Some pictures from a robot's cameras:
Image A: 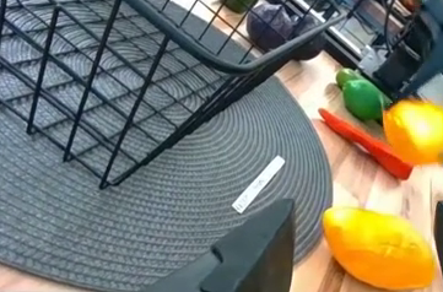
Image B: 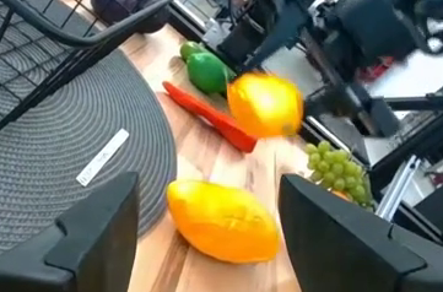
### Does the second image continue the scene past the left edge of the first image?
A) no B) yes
A

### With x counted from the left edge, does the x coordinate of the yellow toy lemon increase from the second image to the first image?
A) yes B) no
A

